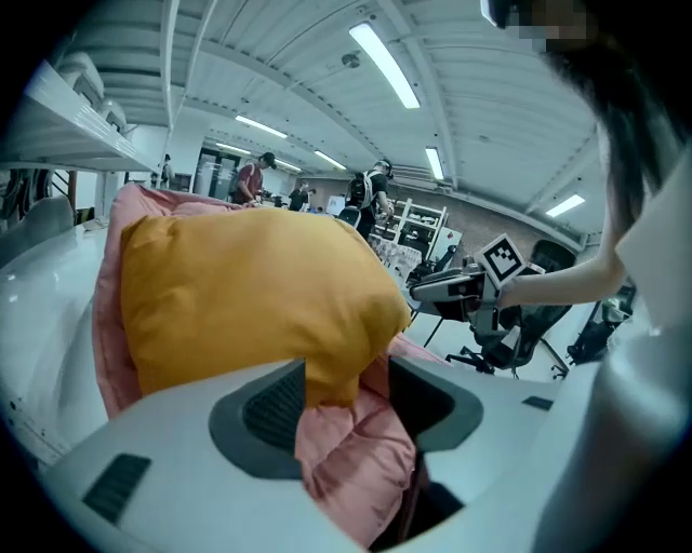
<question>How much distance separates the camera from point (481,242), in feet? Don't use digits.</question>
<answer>twelve feet</answer>
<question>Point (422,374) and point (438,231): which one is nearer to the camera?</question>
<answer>point (422,374)</answer>
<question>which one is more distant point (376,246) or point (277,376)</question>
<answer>point (376,246)</answer>
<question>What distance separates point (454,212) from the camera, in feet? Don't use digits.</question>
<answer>thirteen feet</answer>
